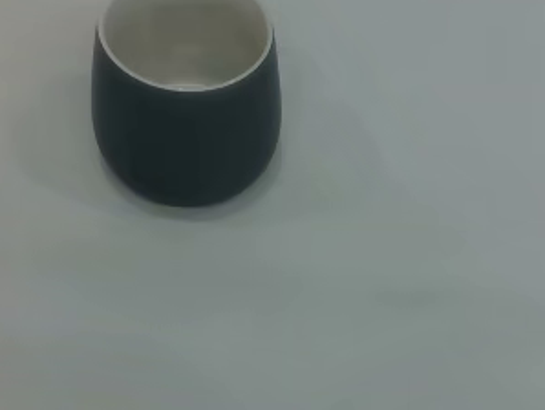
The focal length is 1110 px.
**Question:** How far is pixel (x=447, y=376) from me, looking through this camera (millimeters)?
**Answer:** 519 millimeters.

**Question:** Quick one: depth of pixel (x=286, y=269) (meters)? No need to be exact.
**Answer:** 0.55 meters.

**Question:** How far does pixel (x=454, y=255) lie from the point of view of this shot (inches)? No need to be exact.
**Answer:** 22 inches.

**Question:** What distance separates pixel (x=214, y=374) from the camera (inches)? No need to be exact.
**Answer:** 20 inches.

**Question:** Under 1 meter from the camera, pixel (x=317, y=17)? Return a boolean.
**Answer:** True

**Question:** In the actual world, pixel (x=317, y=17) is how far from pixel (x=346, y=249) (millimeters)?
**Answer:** 158 millimeters.

